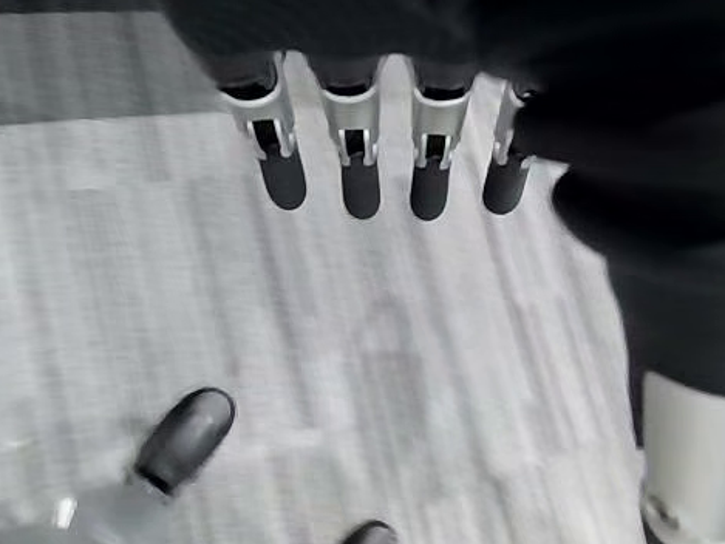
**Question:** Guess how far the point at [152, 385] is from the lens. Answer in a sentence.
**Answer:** Looking through the camera, the point at [152, 385] is about 587 mm away.

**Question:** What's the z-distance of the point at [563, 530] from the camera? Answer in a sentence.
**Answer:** From the viewpoint of this photo, the point at [563, 530] is 631 mm away.

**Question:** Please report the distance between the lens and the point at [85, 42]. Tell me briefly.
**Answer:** The point at [85, 42] sits 654 mm from the camera.

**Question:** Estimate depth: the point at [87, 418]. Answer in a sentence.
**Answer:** From the viewpoint of this photo, the point at [87, 418] is 570 mm away.

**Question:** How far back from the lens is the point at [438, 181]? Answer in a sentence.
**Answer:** In camera coordinates, the point at [438, 181] has a depth of 166 mm.

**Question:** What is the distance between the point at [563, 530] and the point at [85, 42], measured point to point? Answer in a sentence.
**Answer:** The actual distance between the point at [563, 530] and the point at [85, 42] is close to 885 mm.

